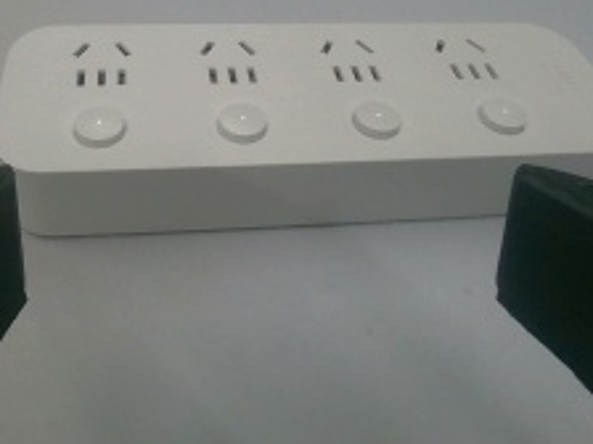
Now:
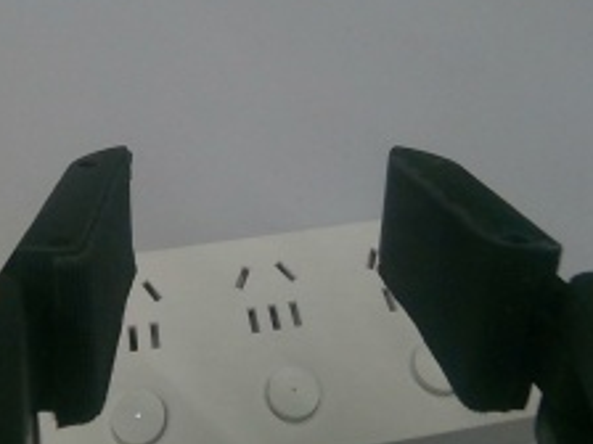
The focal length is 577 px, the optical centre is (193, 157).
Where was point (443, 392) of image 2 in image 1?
[507, 130]
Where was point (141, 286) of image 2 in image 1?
[237, 44]
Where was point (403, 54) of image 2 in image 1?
out of view
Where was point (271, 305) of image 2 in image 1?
[353, 66]
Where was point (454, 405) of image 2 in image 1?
[516, 142]
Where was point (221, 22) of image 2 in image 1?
out of view
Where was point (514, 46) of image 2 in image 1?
out of view
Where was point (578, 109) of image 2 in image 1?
out of view
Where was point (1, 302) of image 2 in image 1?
on the gripper
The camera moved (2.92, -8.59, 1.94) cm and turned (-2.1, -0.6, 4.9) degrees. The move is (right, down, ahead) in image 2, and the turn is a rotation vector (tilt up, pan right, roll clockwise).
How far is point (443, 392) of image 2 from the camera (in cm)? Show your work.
In image 1: (507, 130)
Lens distortion: small
With the camera's turn undone = (507, 130) rotated by (2.1, 0.6, -4.9) degrees = (512, 81)
Shift in y = 81 - 392 = -311 px
Pixels from centre = 81 - 157 = -76 px
Depth = (focal length * move down - pixels from centre * move ahead) / shift = (577 * (-8.59) - (-76) * 1.94) / (-311) = (-4956.43 - (-147.44)) / (-311) = -4808.99 / (-311) = 15.5 cm
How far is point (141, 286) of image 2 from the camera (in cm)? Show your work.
In image 1: (237, 44)
Lens distortion: small
With the camera's turn undone = (237, 44) rotated by (2.1, 0.6, -4.9) degrees = (233, 18)
Shift in y = 18 - 286 = -268 px
Pixels from centre = 18 - 157 = -139 px
Depth = (focal length * move down - pixels from centre * move ahead) / shift = (577 * (-8.59) - (-139) * 1.94) / (-268) = (-4956.43 - (-269.66)) / (-268) = -4686.77 / (-268) = 17.5 cm
